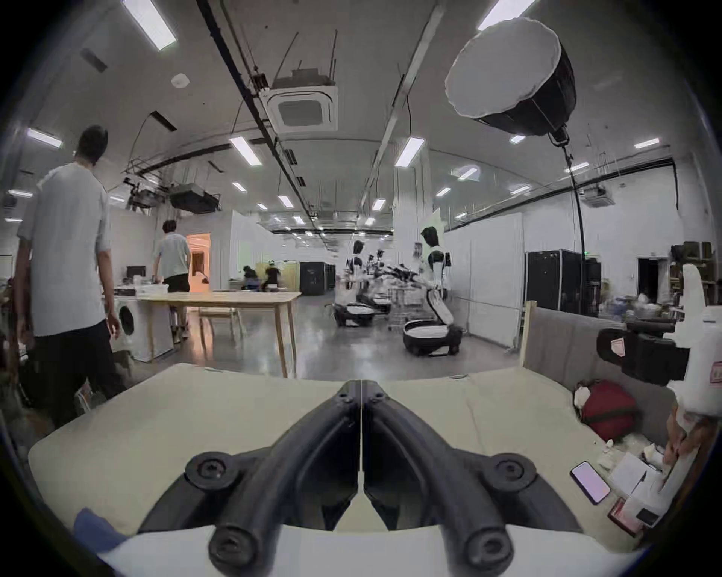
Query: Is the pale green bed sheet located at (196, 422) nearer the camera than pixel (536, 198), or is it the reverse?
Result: The pale green bed sheet located at (196, 422).
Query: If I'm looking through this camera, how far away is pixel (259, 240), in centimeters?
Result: Approx. 756.1 centimeters.
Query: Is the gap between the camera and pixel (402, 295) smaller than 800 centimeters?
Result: Yes.
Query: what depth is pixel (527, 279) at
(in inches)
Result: Approx. 138.9 inches.
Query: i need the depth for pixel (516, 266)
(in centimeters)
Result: Approx. 221.0 centimeters.
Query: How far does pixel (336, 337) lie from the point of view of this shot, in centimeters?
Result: Approx. 319.3 centimeters.
